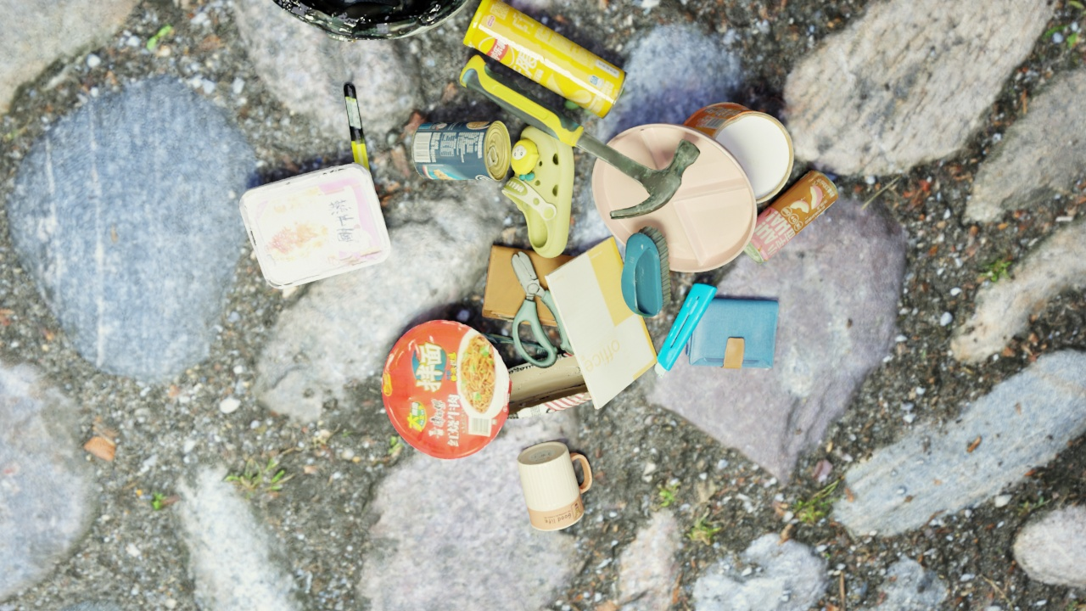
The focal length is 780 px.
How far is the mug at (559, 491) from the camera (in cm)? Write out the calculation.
Edge pixels: (554, 441), (554, 530)
Physical size across the line of sight ~ 13.4 cm
Size in the image = 530 - 441 = 89 px
Depth = focal length * physical size / size in the image = 780 * 13.4 / 89 = 117.4 cm
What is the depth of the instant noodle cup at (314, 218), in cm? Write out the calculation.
Edge pixels: (251, 243), (381, 208)
Physical size across the line of sight ~ 18.0 cm
Size in the image = sqrt((381 - 251)**2 + (243 - 208)**2) = 135 px
Depth = focal length * physical size / size in the image = 780 * 18.0 / 135 = 104.0 cm
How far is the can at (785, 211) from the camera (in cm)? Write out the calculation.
Edge pixels: (746, 253), (831, 180)
Physical size across the line of sight ~ 16.2 cm
Size in the image = sqrt((831 - 746)**2 + (253 - 180)**2) = 112 px
Depth = focal length * physical size / size in the image = 780 * 16.2 / 112 = 112.8 cm
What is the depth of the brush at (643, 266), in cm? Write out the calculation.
Edge pixels: (644, 227), (647, 317)
Physical size across the line of sight ~ 12.7 cm
Size in the image = sqrt((647 - 644)**2 + (317 - 227)**2) = 90 px
Depth = focal length * physical size / size in the image = 780 * 12.7 / 90 = 110.1 cm
